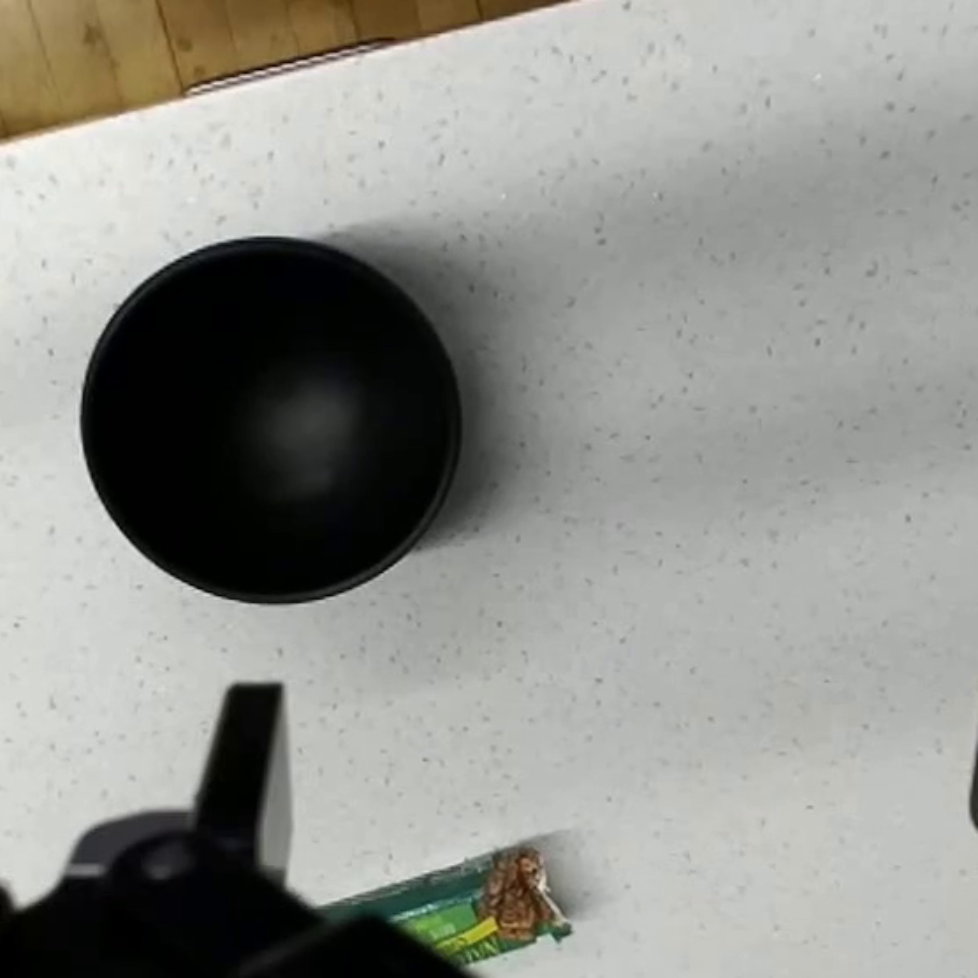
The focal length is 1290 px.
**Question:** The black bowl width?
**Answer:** The estimated width of the black bowl is 121 mm.

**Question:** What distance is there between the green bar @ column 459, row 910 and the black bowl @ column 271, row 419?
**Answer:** The direct distance between the green bar and the black bowl works out to 231 mm.

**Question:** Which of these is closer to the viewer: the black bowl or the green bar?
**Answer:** Of the black bowl and the green bar, nearest the camera position is the black bowl.

